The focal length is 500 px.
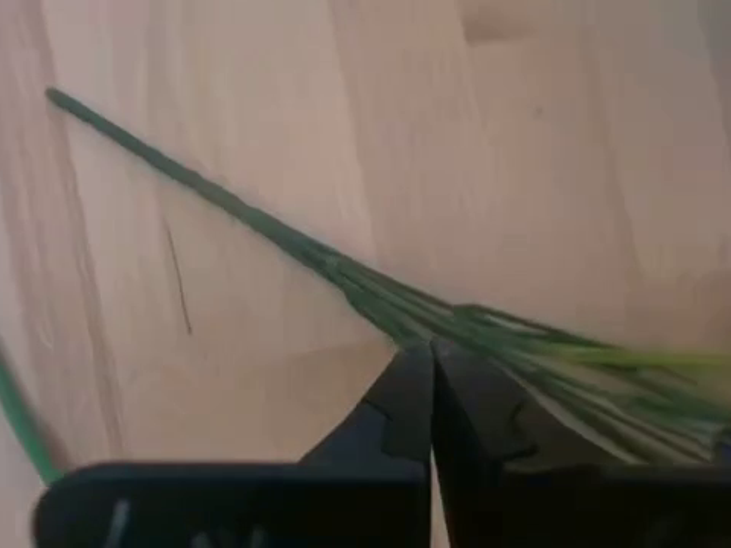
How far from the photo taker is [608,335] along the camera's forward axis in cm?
17.6

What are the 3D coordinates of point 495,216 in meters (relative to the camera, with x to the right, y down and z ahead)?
(0.046, -0.020, 0.173)

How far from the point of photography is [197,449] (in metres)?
0.164

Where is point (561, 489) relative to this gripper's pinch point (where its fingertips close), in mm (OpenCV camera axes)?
(4, 1, -65)

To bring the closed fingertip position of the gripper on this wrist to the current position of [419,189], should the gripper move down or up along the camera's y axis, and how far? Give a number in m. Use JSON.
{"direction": "up", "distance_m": 0.048}

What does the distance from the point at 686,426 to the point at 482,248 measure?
0.100 metres

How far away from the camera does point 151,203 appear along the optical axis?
6.45 inches

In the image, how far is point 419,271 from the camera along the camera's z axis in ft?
0.559

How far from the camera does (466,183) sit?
0.564 feet

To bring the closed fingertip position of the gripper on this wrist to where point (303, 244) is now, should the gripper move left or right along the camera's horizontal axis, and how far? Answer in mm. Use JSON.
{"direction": "left", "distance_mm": 34}

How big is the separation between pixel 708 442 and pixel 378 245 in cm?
14.1

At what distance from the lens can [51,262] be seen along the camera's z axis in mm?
161

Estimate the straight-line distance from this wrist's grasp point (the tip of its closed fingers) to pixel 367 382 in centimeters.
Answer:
6.4

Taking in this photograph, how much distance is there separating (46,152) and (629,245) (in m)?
0.202

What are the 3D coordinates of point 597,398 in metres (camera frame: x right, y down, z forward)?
(0.083, 0.044, 0.174)

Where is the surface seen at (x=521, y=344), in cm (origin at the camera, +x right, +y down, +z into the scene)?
(5.5, 2.5, 17.2)

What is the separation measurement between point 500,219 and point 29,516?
0.183m

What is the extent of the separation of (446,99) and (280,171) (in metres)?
0.063

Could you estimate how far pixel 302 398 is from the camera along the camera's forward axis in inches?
6.56

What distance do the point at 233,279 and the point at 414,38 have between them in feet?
0.340

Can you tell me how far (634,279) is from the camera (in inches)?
6.95

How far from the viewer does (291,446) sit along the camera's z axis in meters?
0.166
